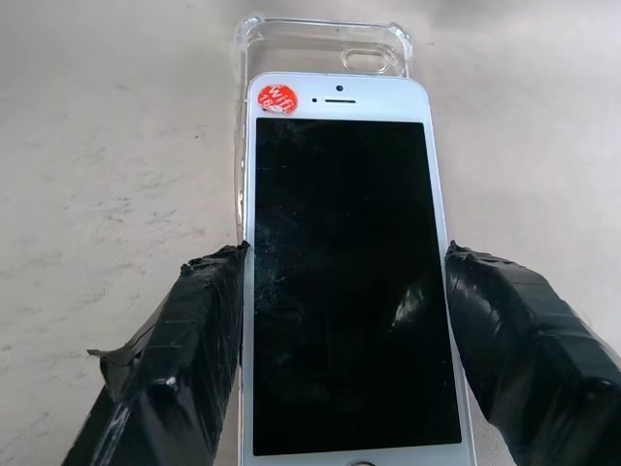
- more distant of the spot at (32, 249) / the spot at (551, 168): spot at (551, 168)
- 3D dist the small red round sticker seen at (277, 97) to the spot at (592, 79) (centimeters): 12.6
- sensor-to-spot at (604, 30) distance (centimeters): 15.5
